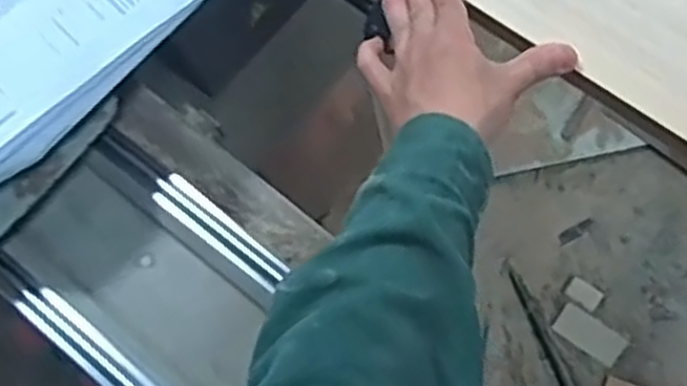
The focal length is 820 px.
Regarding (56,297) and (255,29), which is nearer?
(56,297)

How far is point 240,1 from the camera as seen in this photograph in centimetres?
92.6

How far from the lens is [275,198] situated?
0.74 metres

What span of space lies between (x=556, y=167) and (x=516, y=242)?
0.498 ft

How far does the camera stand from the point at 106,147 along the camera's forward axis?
0.73m

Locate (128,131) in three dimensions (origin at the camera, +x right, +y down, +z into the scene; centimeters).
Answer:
(-19.5, -5.7, 78.6)

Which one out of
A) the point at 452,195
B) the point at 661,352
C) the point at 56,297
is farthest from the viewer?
the point at 661,352

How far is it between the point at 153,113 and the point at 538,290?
78.9cm

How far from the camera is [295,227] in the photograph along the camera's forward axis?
737 mm

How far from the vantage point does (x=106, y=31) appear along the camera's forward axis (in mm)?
656

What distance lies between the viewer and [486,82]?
0.52 meters

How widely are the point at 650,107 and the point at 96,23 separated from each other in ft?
1.38

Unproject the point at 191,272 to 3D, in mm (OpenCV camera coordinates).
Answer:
(-125, 66, 703)

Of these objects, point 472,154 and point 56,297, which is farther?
point 56,297

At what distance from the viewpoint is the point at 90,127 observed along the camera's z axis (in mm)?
684

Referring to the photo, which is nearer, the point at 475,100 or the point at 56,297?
the point at 475,100

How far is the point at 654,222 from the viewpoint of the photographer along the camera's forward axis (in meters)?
1.34

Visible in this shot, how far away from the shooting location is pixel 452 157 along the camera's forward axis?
1.556 ft

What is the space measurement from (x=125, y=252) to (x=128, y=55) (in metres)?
0.17

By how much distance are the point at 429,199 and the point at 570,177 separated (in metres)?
1.01

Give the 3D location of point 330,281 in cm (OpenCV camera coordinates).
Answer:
(-0.6, 4.4, 41.4)

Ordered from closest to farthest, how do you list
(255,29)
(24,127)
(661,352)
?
(24,127) → (255,29) → (661,352)

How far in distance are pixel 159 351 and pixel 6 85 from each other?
9.17 inches
